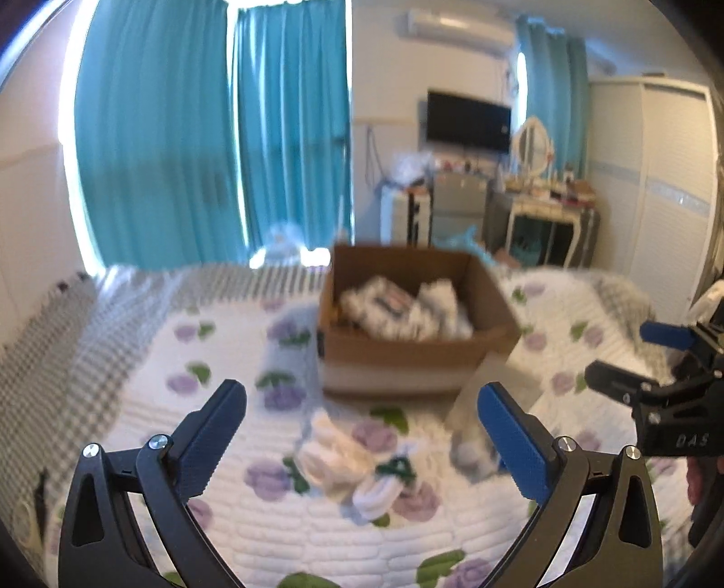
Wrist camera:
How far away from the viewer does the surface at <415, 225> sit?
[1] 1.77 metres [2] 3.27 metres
[1]
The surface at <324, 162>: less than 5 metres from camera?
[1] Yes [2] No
[1]
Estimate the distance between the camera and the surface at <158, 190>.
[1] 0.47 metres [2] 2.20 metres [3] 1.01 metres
[3]
